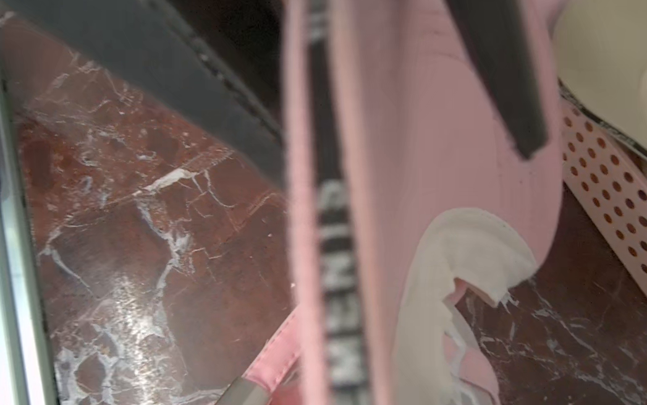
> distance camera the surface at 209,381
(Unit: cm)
31.8 cm
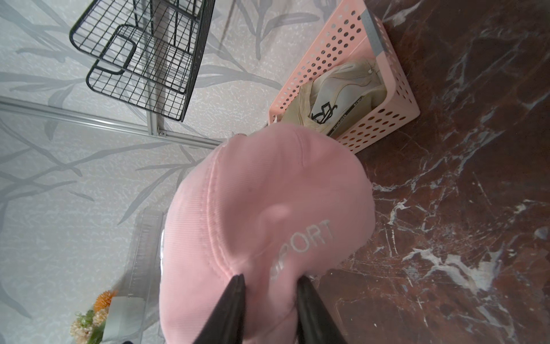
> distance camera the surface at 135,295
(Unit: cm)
57.0 cm
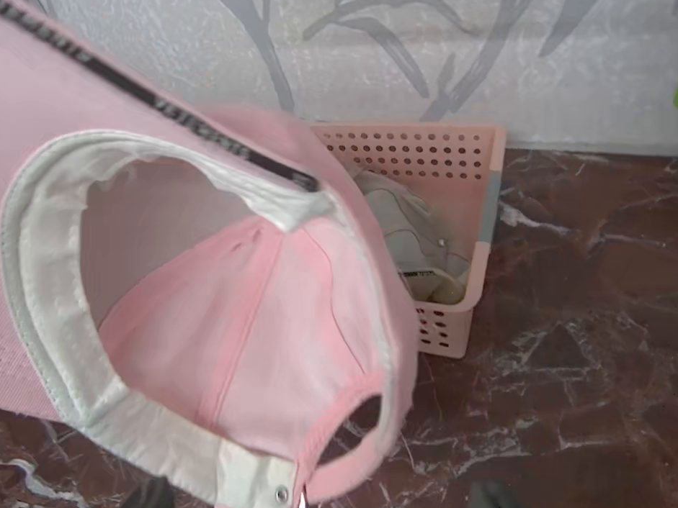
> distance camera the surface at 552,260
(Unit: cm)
46.6 cm
